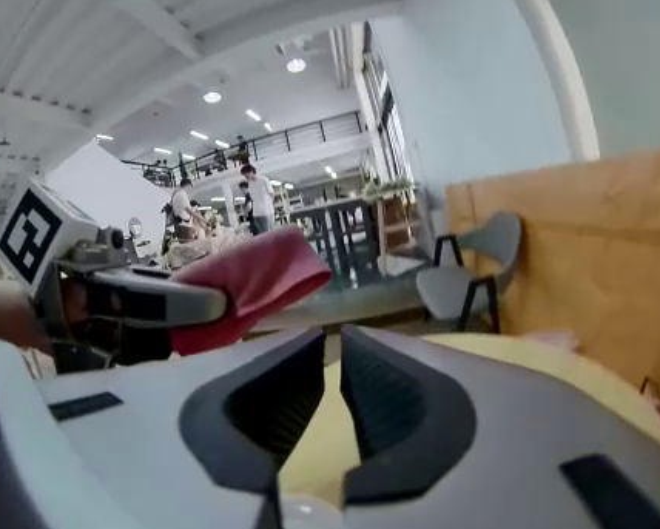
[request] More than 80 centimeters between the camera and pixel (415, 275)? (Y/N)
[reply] Y
